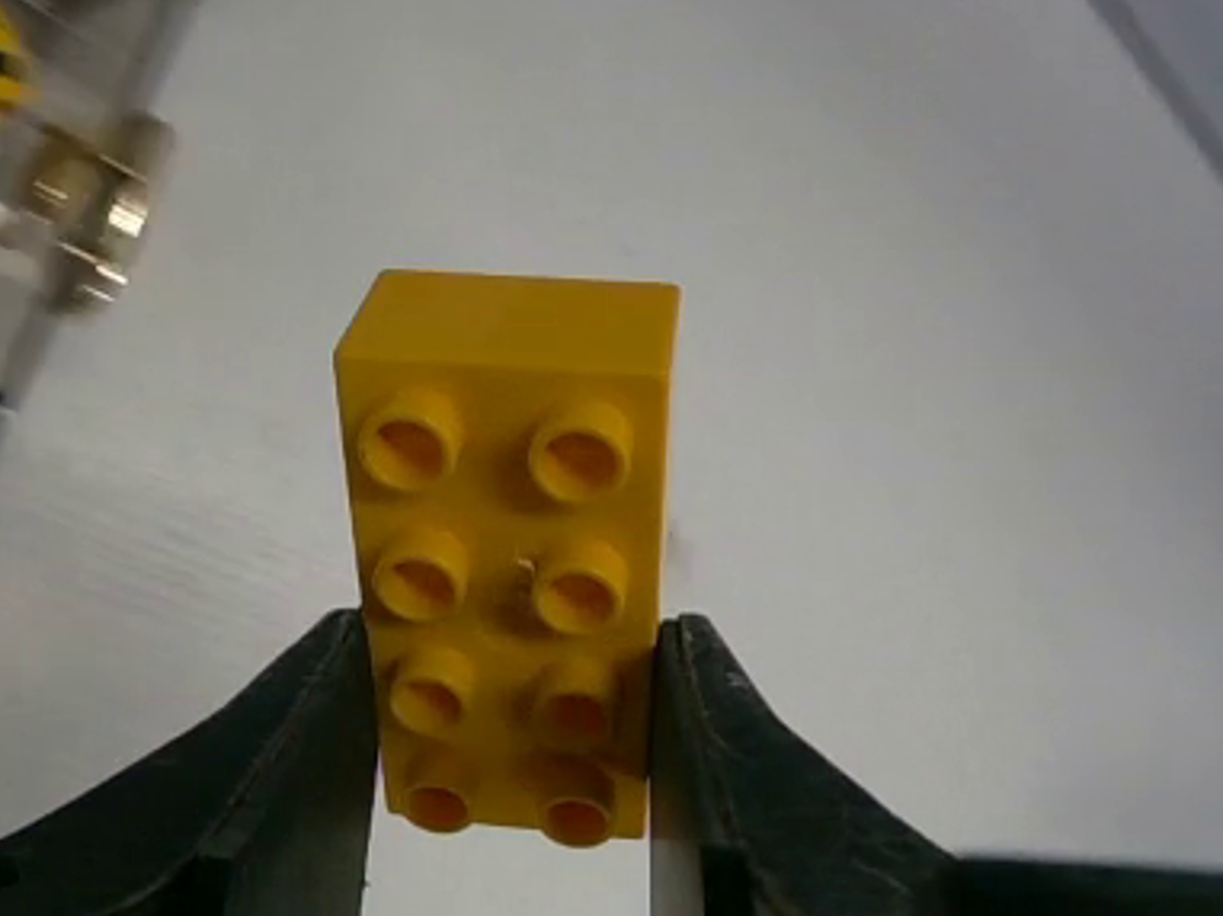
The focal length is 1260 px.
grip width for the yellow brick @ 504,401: 30mm
